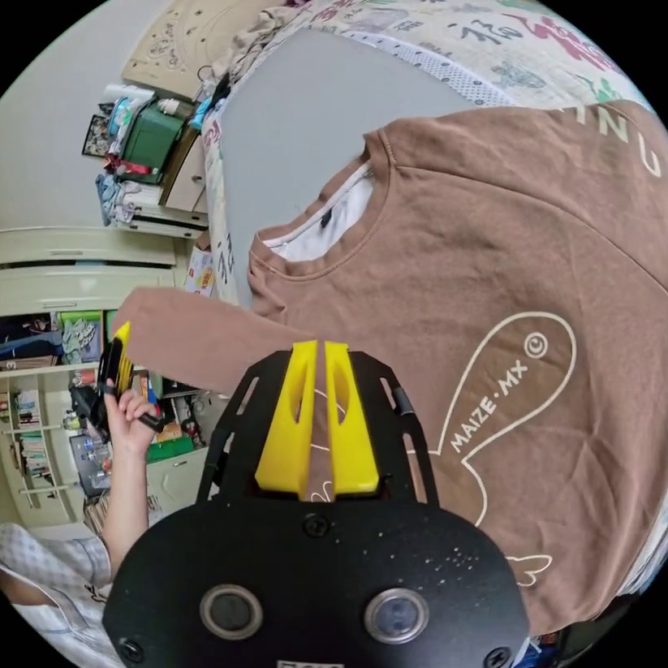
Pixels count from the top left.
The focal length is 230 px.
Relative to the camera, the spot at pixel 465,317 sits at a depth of 15.5 cm.
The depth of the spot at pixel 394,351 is 19.7 cm.
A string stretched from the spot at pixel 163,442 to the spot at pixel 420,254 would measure 207.0 cm.
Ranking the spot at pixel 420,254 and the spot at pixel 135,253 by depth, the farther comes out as the spot at pixel 135,253.
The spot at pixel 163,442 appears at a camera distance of 136.4 cm.
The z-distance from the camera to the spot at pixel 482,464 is 14.9 cm.
